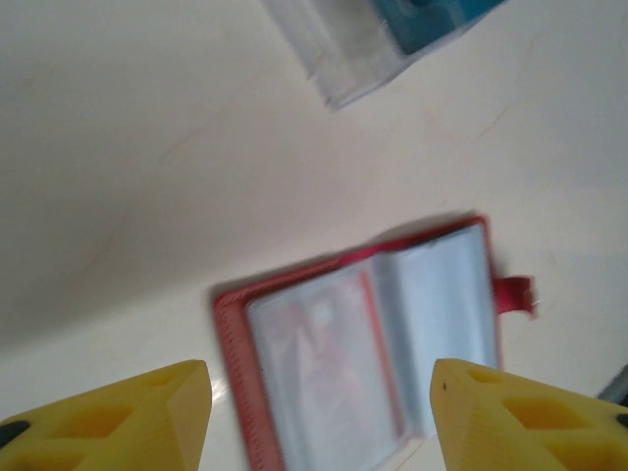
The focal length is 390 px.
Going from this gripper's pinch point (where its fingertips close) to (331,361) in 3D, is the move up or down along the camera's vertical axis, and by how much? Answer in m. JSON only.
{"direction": "down", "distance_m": 0.021}

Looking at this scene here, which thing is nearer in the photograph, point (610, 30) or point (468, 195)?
point (468, 195)

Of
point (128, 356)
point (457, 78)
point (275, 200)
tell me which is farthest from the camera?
point (457, 78)

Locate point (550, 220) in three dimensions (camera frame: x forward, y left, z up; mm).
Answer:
(255, -157, 10)

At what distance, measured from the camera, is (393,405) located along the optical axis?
0.623ft

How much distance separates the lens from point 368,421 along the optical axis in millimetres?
184

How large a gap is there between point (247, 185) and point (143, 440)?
0.11 meters

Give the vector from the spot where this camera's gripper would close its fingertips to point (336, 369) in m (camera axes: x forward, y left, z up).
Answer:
(0.079, -0.008, -0.025)

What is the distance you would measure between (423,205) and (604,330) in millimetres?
212

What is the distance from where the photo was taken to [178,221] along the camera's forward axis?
14.4 centimetres

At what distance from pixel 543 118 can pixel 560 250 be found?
90 mm

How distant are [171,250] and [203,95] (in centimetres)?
6.0

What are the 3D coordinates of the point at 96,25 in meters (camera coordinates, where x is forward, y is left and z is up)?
(0.128, 0.073, 0.071)

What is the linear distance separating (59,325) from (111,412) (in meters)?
0.07

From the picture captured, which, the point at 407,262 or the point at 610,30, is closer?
the point at 407,262

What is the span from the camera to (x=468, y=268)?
20.3 cm

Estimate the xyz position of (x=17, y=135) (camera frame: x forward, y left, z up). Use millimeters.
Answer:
(120, 93, 31)

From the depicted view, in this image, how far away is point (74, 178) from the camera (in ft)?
0.42

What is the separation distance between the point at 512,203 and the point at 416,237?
80mm

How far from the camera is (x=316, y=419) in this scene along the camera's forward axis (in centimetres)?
17.0

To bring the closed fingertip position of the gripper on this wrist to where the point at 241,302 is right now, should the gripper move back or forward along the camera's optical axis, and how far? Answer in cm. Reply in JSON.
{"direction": "forward", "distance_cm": 6.1}

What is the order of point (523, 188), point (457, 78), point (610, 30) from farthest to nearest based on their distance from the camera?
point (610, 30), point (523, 188), point (457, 78)

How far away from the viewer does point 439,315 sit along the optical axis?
0.20m

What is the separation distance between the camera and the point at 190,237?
0.479 feet

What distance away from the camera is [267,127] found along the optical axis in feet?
0.52

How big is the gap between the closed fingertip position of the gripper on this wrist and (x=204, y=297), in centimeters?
7.2

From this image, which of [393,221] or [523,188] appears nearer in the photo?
[393,221]
